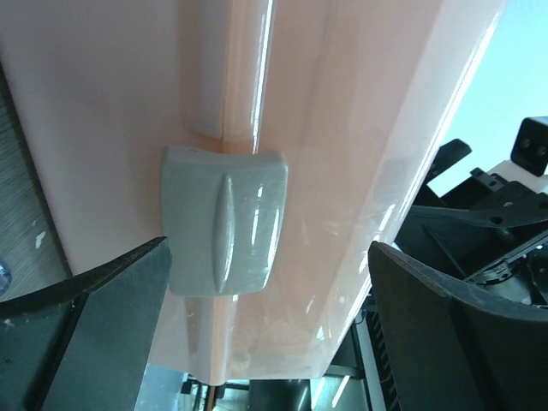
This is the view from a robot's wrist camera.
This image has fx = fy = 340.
how far apart point <197, 276> and point <249, 369>
I need it in mm. Just the number.
Answer:
154
Checking: how far is point <48, 152> from my camera right now? I need it in mm. Just the number.
Answer:
169
Say the depth of point <149, 27>. I need it in mm. Just the number.
Answer:
128
Depth to point <249, 369>, please. I need it in mm. Just the number.
Answer:
290
Which has the lower depth value, point <89, 198> or point <374, 77>?
Answer:
point <374, 77>
